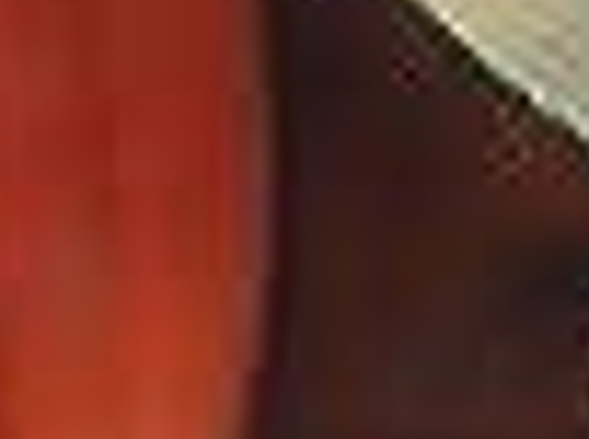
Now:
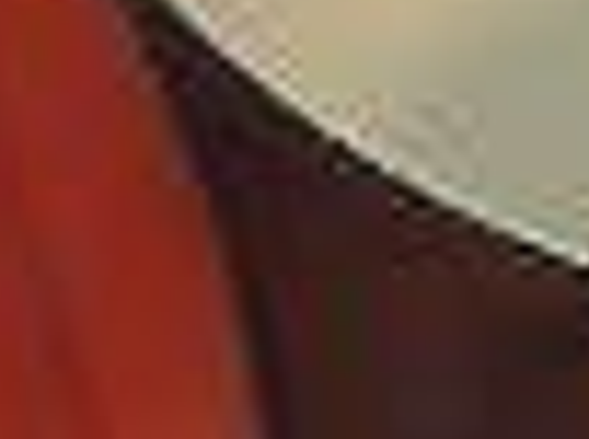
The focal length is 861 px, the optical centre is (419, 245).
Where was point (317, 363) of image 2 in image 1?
[335, 235]
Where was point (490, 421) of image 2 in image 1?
[484, 330]
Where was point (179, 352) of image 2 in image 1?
[207, 188]
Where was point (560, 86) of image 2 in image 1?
out of view
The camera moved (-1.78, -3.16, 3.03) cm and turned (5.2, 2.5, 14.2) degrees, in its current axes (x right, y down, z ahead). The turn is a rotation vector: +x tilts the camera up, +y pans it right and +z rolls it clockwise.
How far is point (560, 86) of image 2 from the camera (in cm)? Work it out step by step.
Same point in image 1: out of view, so can't triangulate
Estimated depth ~ 30.5 cm
